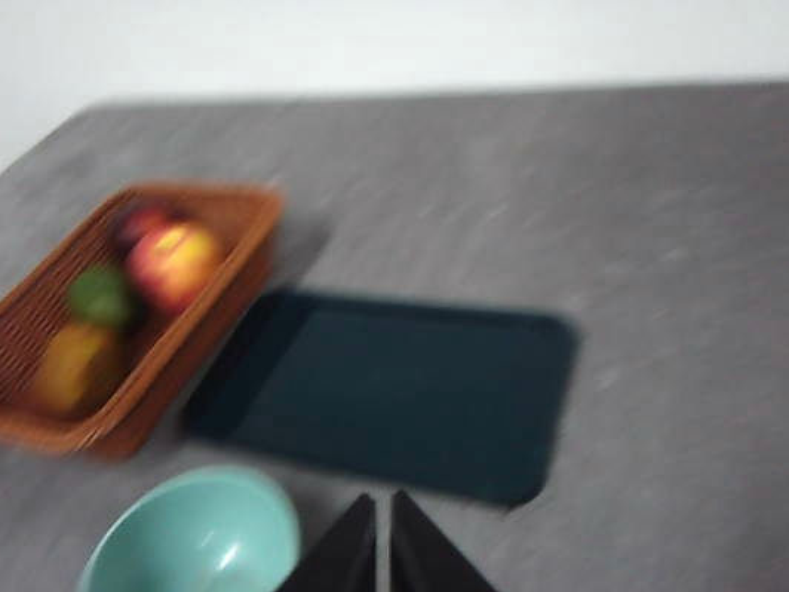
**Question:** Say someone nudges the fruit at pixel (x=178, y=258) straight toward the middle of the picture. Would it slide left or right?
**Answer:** Right.

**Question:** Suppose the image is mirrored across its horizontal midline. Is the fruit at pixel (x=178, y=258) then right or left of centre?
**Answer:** Left.

